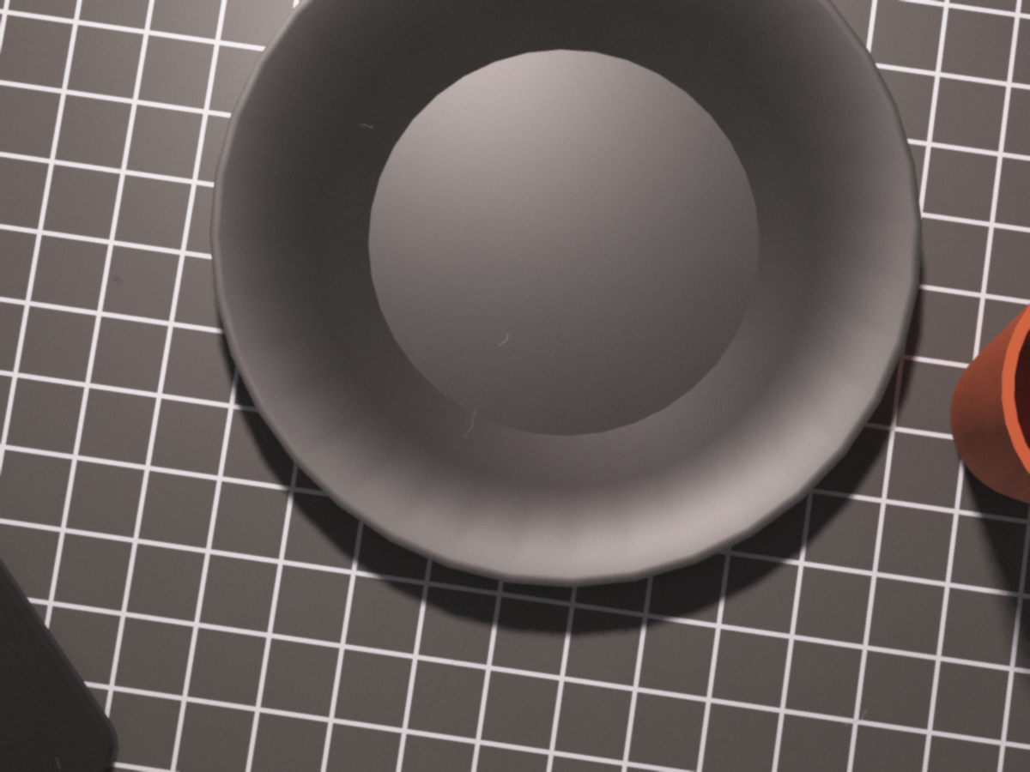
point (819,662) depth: 50.3 centimetres
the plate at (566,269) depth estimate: 50.9 centimetres
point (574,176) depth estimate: 51.1 centimetres
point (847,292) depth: 49.7 centimetres
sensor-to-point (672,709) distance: 50.2 centimetres
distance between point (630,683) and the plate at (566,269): 12.2 centimetres
